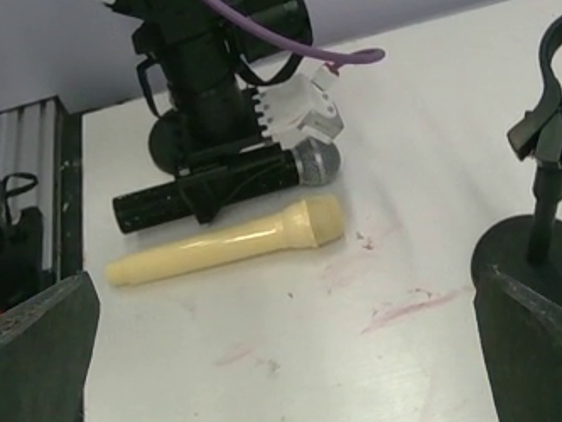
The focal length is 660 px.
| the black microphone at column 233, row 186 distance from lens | 25.2 inches |
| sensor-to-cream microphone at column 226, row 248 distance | 24.9 inches |
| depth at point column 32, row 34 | 32.0 inches |
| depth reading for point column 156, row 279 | 25.5 inches |
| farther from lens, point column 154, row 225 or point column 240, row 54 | point column 154, row 225 |
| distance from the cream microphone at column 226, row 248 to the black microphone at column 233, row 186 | 2.4 inches |
